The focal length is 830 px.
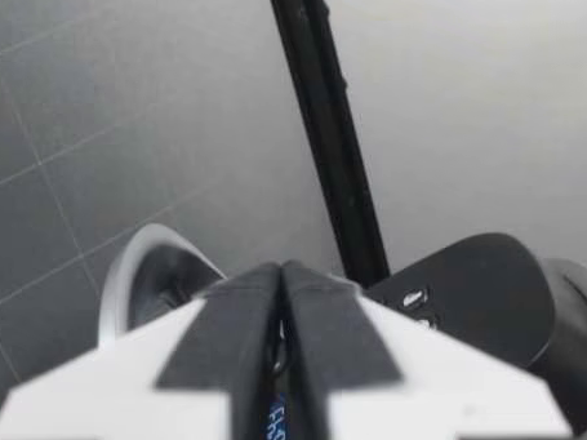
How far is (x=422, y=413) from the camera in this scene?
0.06 meters

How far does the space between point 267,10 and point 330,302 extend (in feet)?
1.09

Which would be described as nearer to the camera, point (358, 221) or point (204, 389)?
point (204, 389)

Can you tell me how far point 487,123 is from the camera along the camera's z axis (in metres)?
0.50

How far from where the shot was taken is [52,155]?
13.90 inches

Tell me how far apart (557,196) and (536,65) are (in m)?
0.10

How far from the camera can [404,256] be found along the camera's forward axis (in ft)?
1.59

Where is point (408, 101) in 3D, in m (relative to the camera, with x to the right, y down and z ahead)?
(0.064, -0.066, 0.461)

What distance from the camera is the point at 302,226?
1.475 ft

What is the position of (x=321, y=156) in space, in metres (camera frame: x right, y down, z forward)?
(0.015, -0.034, 0.440)

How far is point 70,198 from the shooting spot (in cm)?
36.2

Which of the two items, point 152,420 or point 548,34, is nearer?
point 152,420

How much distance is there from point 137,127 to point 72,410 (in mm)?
320

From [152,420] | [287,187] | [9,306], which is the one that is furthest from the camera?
[287,187]

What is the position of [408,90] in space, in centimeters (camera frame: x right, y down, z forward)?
(6.4, -7.2, 46.0)

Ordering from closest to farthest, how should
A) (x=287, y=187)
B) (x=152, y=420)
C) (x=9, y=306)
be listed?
(x=152, y=420) < (x=9, y=306) < (x=287, y=187)

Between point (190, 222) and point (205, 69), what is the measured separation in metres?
0.07

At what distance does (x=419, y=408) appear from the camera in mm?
65

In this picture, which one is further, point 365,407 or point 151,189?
point 151,189

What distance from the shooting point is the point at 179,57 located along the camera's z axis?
0.38m

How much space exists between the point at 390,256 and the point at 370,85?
0.10 metres

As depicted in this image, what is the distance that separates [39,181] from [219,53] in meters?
0.11

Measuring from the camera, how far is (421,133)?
1.547 feet
